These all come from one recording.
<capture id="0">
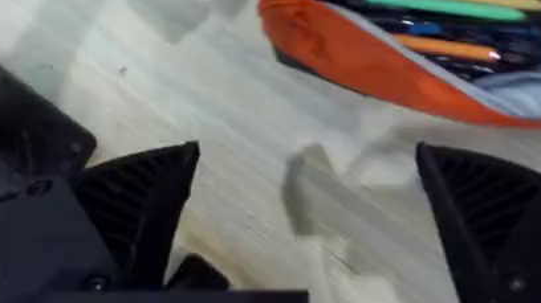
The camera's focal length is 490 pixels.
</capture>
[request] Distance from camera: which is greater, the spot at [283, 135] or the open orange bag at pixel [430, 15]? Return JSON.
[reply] {"answer": "spot at [283, 135]"}
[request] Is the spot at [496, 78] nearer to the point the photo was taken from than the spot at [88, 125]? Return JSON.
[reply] {"answer": true}
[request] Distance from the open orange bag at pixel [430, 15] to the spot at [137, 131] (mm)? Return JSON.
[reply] {"answer_mm": 272}
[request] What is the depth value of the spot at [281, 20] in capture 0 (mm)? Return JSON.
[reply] {"answer_mm": 333}
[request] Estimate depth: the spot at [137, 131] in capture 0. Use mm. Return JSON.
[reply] {"answer_mm": 448}
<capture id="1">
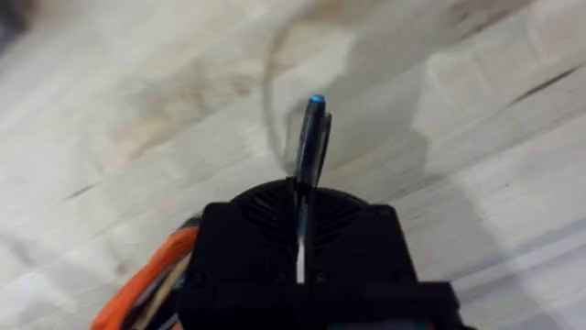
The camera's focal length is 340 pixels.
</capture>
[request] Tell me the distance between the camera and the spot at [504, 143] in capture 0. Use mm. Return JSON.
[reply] {"answer_mm": 366}
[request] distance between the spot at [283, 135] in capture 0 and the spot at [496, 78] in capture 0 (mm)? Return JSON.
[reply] {"answer_mm": 175}
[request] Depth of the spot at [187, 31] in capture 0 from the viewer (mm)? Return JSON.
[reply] {"answer_mm": 428}
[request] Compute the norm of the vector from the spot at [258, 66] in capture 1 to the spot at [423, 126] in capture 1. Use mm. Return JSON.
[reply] {"answer_mm": 142}
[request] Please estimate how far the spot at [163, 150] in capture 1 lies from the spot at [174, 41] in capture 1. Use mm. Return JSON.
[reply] {"answer_mm": 93}
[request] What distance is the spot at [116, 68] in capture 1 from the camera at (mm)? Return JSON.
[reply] {"answer_mm": 287}
